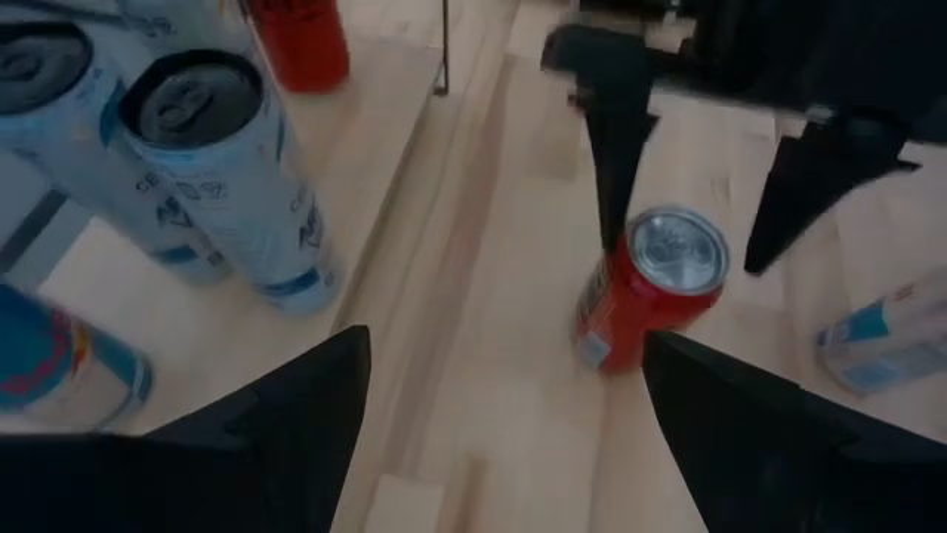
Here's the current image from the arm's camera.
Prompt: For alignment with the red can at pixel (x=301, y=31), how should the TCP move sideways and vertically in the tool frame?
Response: left: 139 mm; up: 101 mm

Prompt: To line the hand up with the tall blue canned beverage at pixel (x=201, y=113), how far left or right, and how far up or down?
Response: left: 116 mm; up: 50 mm

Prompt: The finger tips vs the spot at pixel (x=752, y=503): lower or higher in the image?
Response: higher

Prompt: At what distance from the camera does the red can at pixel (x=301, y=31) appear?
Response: 348 mm

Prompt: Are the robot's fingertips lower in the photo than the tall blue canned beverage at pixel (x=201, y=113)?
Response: yes

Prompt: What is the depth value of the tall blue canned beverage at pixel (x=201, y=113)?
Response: 182 mm

